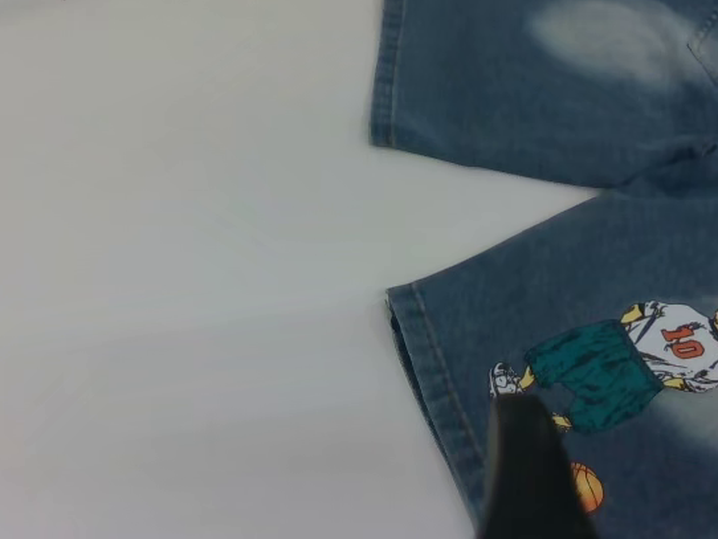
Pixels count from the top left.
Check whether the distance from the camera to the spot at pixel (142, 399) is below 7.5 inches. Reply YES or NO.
NO

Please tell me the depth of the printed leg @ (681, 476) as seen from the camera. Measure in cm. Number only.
44.0

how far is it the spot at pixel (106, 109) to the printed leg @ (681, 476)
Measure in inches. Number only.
18.4

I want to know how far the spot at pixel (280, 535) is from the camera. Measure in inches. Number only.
16.9

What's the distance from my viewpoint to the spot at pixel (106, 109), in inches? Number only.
24.3

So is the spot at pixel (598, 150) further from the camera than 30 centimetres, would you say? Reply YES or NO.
YES

